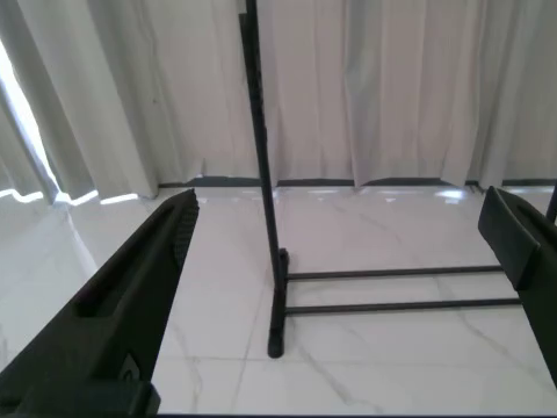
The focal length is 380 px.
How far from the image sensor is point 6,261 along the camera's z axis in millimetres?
1348

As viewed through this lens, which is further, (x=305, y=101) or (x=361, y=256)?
(x=305, y=101)

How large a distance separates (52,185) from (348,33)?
1342 millimetres

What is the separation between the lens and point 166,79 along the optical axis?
1.494m

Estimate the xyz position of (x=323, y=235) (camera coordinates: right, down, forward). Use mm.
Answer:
(165, 95, 1351)

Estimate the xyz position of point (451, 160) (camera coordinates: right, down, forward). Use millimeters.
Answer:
(714, -197, 1490)

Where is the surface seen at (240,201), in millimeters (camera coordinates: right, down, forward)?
(-150, -30, 1586)

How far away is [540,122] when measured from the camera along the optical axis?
4.529 feet

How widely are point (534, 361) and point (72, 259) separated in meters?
1.402

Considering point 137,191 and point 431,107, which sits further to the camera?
point 137,191

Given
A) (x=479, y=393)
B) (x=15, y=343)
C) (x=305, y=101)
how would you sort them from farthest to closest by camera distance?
(x=305, y=101), (x=15, y=343), (x=479, y=393)

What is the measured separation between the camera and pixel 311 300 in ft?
3.550

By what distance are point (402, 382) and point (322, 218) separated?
716 mm

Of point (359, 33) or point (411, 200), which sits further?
point (411, 200)

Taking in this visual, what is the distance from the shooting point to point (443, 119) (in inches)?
57.28

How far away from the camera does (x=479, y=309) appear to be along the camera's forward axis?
979 mm

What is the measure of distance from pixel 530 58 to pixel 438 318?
98.3cm

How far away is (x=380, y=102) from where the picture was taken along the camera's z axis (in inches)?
57.51

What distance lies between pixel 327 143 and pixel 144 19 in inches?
31.93

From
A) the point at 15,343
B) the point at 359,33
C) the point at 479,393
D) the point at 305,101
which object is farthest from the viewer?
the point at 305,101

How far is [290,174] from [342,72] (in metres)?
0.486

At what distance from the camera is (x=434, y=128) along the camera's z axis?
58.25 inches

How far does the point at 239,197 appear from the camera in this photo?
160.7 centimetres
